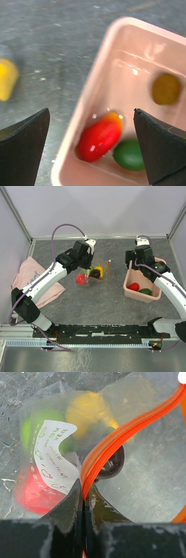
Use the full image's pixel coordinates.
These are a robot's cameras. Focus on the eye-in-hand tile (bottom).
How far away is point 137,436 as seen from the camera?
35.8cm

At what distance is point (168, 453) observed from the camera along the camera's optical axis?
1.203ft

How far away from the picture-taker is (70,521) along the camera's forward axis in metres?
0.074

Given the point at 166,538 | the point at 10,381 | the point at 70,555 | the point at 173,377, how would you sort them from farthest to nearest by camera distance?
the point at 173,377 → the point at 10,381 → the point at 70,555 → the point at 166,538

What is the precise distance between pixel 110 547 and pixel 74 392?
33.7 cm

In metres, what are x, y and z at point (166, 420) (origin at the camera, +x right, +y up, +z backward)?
(0.131, 0.080, -0.360)

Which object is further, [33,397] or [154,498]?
[154,498]

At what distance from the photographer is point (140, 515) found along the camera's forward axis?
0.373 meters

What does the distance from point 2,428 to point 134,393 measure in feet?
0.771

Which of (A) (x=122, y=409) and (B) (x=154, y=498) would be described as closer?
(A) (x=122, y=409)

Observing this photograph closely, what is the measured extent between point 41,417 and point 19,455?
0.076 m

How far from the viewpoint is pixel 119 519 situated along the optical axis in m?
0.079

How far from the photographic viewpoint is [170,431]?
363 millimetres

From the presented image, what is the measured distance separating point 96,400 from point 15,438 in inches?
6.06

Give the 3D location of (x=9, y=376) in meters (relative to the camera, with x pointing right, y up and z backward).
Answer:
(-0.142, 0.149, -0.327)

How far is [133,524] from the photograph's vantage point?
0.110 ft

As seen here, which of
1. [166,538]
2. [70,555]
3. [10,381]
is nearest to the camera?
[166,538]

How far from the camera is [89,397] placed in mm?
339

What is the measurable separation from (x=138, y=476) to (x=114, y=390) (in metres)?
0.158

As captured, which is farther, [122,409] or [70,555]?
[122,409]

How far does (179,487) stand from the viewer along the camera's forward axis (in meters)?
0.375

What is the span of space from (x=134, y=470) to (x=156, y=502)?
0.240 feet

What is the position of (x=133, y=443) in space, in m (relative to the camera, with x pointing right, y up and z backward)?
(0.072, 0.039, -0.359)
